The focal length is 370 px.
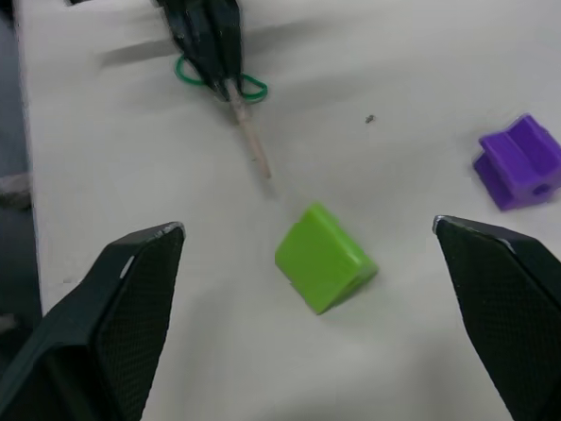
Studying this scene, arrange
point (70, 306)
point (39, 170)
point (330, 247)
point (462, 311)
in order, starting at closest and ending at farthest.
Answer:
point (70, 306)
point (462, 311)
point (330, 247)
point (39, 170)

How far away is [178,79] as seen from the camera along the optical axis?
20.9 cm

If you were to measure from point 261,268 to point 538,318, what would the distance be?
0.333 feet

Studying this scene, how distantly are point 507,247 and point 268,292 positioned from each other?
0.300 feet

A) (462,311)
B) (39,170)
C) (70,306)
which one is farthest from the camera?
(39,170)

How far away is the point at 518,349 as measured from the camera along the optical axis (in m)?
0.070

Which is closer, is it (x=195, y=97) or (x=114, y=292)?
(x=114, y=292)

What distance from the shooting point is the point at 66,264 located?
0.148 m

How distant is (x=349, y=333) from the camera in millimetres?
136

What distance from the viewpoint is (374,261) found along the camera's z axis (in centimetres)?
15.2

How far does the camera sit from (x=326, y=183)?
17.6cm

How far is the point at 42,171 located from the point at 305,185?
13.0cm

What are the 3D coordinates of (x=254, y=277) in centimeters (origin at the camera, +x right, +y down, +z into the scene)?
(-1.0, 2.6, 14.9)

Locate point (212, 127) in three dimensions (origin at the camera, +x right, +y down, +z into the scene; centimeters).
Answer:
(-3.5, -4.3, 19.2)

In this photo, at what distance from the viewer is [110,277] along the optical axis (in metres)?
0.065

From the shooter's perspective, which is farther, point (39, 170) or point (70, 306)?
point (39, 170)

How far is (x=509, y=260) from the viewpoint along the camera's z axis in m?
0.071

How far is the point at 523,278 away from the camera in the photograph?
0.221 feet

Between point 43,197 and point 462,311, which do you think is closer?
point 462,311

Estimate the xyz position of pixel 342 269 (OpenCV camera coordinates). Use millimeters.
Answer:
(21, 20, 126)

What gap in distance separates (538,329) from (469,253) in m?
0.025

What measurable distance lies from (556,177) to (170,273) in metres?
0.155

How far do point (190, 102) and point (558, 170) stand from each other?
174mm
